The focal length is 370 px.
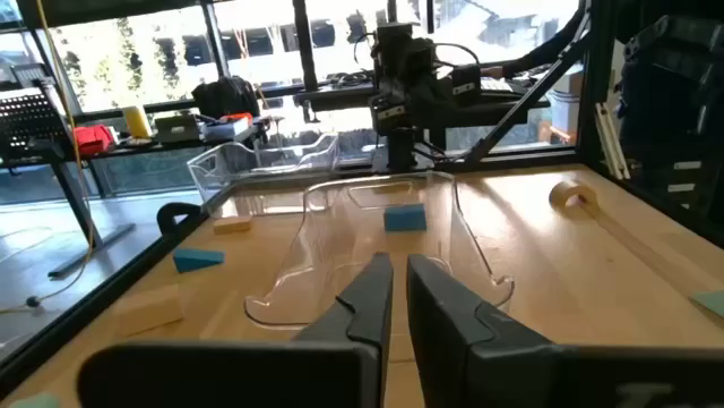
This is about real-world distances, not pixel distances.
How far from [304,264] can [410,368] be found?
0.730ft

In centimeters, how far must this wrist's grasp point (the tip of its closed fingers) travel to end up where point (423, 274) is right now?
2.2

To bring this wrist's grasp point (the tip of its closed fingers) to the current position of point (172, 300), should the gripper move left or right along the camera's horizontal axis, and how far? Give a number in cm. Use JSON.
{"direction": "left", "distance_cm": 22.1}

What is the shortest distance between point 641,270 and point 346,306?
0.422m

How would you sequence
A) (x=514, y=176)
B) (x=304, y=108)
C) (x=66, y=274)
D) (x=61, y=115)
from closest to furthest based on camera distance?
(x=514, y=176) < (x=304, y=108) < (x=61, y=115) < (x=66, y=274)

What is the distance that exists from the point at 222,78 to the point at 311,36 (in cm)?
157.5

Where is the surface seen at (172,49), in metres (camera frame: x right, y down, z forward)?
(-1.462, -1.204, 2.757)

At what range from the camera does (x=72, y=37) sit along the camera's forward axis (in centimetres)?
275.8

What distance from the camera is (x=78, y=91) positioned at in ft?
9.447

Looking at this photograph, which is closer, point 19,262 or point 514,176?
point 514,176

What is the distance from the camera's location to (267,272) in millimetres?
467

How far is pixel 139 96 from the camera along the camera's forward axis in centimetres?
288.0

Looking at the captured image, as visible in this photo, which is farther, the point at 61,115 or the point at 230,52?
the point at 230,52

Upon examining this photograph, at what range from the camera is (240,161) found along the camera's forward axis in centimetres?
76.0

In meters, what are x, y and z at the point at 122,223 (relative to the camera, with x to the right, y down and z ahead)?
(-1.839, 0.120, 2.757)

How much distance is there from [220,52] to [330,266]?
274.3cm

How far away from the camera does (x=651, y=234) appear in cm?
43.8

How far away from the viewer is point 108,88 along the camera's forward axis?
2.867 metres

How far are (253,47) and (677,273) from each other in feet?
9.358

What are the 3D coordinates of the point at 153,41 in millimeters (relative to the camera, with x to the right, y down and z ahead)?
(-1602, -1260, 2744)

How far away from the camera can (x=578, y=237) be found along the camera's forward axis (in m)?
0.452

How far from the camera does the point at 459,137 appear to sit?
86.4 centimetres

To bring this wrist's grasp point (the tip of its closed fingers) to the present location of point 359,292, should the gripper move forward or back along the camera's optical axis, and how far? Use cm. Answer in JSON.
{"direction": "back", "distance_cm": 3.2}

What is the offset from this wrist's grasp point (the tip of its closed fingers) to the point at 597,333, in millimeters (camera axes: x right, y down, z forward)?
(185, 86, 194)

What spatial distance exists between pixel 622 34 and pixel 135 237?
280.2 cm

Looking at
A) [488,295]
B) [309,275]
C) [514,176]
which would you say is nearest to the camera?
[488,295]

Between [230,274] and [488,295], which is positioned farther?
[230,274]
